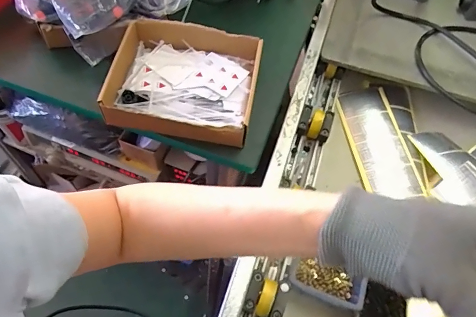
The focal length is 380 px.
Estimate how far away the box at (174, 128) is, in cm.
57.9
